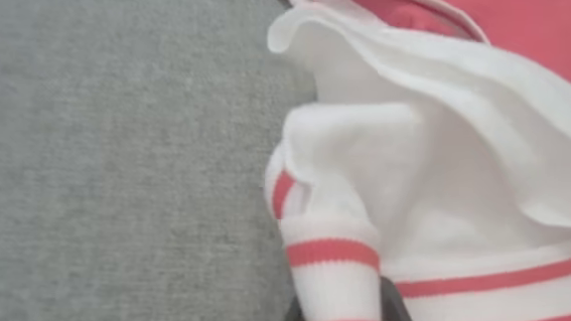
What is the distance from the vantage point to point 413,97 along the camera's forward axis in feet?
0.36

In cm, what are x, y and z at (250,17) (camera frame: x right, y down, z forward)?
(-1.1, -4.8, 18.0)

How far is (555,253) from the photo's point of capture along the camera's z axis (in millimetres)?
108

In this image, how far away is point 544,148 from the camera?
0.11m

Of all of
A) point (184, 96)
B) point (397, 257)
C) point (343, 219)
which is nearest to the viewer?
point (343, 219)

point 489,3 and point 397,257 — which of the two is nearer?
point 397,257

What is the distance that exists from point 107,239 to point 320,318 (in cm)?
6.1

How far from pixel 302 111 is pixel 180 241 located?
0.04 m

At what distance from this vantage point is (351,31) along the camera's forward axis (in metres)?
0.12

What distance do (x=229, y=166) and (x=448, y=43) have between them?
62 millimetres

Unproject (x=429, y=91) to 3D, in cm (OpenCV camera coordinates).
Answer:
(3.2, -1.5, 11.0)

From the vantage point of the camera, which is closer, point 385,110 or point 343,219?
point 343,219

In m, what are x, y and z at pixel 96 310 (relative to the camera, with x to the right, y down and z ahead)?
(-0.039, 0.031, 0.103)

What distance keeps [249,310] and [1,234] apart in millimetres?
57

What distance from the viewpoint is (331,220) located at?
8.0 centimetres

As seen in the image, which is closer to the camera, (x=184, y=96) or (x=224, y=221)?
(x=224, y=221)

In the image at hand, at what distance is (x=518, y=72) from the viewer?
112 millimetres

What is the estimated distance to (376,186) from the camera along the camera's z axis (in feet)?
0.35

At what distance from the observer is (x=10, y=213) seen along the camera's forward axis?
0.12m

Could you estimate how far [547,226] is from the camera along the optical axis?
108 mm

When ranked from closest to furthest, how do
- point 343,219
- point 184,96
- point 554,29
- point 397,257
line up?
point 343,219, point 397,257, point 184,96, point 554,29

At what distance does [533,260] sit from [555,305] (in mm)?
12
